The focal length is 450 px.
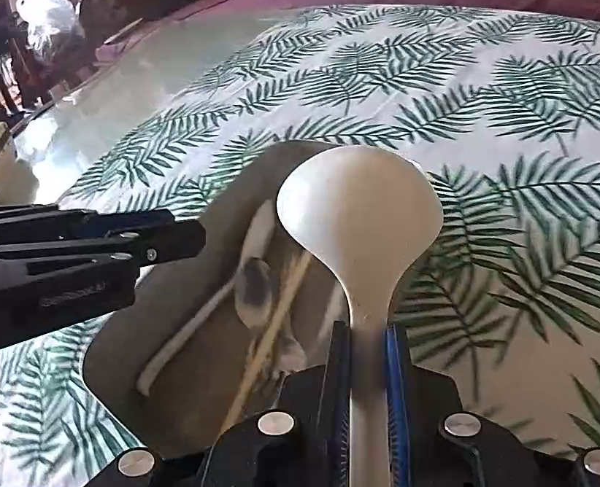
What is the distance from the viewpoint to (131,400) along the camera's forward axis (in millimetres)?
244

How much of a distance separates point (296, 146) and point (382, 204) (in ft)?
0.593

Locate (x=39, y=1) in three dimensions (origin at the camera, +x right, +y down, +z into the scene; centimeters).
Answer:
(-118.9, -102.3, 152.0)

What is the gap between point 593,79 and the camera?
1.164ft

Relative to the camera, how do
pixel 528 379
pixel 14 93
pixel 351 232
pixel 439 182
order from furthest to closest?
pixel 14 93 → pixel 439 182 → pixel 528 379 → pixel 351 232

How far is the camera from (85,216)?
0.214 meters

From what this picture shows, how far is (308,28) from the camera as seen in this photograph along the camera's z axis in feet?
2.042

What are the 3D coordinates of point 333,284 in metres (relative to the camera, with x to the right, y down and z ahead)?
(0.020, 0.025, 0.275)

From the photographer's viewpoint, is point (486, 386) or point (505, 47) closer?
point (486, 386)

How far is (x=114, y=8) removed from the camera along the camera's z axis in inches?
60.66

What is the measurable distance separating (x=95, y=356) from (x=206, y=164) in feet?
0.785

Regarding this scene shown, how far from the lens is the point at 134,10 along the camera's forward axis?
5.217 feet

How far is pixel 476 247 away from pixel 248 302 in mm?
147

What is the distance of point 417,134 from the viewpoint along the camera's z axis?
362mm

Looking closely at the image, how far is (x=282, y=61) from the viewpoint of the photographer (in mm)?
553

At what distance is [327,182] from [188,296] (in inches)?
6.73

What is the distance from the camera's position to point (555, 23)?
449 millimetres

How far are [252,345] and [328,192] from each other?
0.152 meters

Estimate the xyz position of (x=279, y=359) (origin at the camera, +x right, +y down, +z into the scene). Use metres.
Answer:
(-0.013, 0.066, 0.249)

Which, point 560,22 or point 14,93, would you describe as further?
point 14,93

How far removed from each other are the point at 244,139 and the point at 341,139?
10.4 centimetres

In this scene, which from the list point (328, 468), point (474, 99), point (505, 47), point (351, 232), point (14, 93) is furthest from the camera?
point (14, 93)

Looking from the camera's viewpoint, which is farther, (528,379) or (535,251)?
(535,251)
